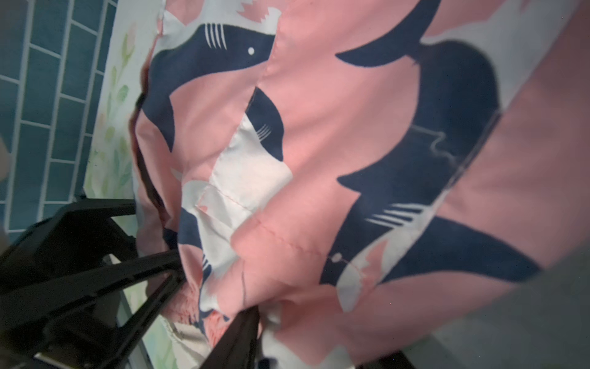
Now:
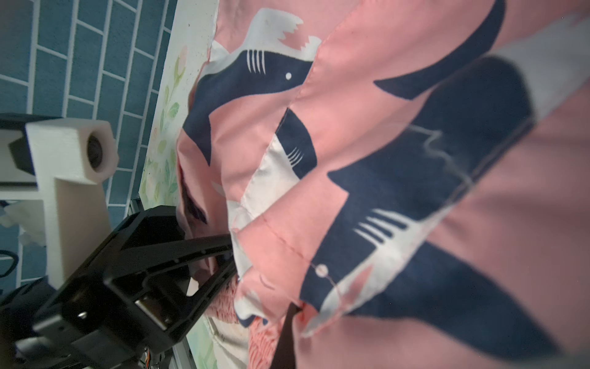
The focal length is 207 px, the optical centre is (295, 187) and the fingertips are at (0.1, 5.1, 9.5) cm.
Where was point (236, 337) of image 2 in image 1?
[195, 331]
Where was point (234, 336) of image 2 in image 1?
[193, 331]
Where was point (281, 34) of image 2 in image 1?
[240, 6]
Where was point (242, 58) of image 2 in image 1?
[200, 32]
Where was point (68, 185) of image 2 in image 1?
out of view
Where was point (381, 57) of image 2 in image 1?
[341, 29]
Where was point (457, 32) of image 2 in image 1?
[405, 3]
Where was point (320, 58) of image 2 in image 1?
[282, 32]
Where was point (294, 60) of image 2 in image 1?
[255, 33]
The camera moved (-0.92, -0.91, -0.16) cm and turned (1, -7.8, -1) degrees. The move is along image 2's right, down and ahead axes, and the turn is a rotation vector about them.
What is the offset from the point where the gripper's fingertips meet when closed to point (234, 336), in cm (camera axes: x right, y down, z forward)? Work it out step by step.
Match in image 1: (193, 331)
Lens distortion: small
Without the rotation = (193, 331) rotated by (-1, 7.8, 1) degrees = (223, 327)
Disparity in x = 223 - 234 = -11 px
Pixels from centre = 223 - 295 = -72 px
Depth = (focal length * move right - pixels from centre * move ahead) / disparity = (207 * (-0.92) - (-72) * (-0.16)) / (-11) = (-190.44 - 11.52) / (-11) = -201.96 / (-11) = 18.4 cm
Right of the camera ~ -5.5 cm
Down from the camera ~ 12.3 cm
Offset = (right, down, depth) - fingertips = (-5.5, 12.3, 18.4) - (0.1, 5.1, 9.5) = (-5.6, 7.2, 8.9) cm
Is that point where the fingertips would close? no
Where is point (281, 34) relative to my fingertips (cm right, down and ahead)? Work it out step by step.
Match in image 1: (240, 6)
Lens distortion: small
Without the rotation = (240, 6) rotated by (-1, 7.8, 1) degrees = (273, 16)
Disparity in y = 16 - 34 = -18 px
Pixels from centre = 16 - 187 = -171 px
Depth = (focal length * move down - pixels from centre * move ahead) / disparity = (207 * (-0.91) - (-171) * (-0.16)) / (-18) = (-188.37 - 27.36) / (-18) = -215.73 / (-18) = 12.0 cm
Right of the camera ~ -0.8 cm
Down from the camera ~ -8.3 cm
Offset = (right, down, depth) - fingertips = (-0.8, -8.3, 12.0) - (0.1, 5.1, 9.5) = (-0.9, -13.4, 2.5) cm
Is that point where the fingertips would close? no
